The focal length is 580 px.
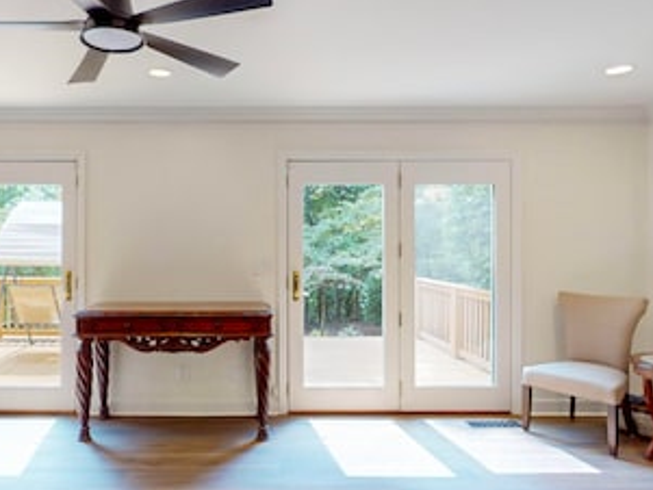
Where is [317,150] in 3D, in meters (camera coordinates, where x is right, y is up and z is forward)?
(-0.09, 0.69, 4.29)

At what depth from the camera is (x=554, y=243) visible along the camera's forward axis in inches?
179

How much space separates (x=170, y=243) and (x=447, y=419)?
2.36 m

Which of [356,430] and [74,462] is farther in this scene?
[356,430]

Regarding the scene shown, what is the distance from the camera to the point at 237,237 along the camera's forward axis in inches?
166

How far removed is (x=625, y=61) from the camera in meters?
3.40

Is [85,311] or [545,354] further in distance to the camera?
[545,354]

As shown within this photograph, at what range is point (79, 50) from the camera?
281 centimetres

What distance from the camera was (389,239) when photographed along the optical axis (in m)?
4.40

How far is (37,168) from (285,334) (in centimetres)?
219

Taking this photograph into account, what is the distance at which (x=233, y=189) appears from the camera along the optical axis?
4.21 meters

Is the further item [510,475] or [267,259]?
[267,259]

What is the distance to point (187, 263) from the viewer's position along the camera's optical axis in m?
4.17

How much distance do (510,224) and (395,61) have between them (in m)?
1.82

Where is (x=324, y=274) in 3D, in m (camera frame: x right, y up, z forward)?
(-0.04, -0.22, 4.36)

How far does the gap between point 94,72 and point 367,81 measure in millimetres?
1689

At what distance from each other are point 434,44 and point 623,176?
234 centimetres

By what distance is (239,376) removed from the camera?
422 cm

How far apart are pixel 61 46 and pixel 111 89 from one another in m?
0.79

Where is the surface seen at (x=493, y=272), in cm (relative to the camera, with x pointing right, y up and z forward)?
(119, -20, 452)

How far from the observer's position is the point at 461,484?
125 inches
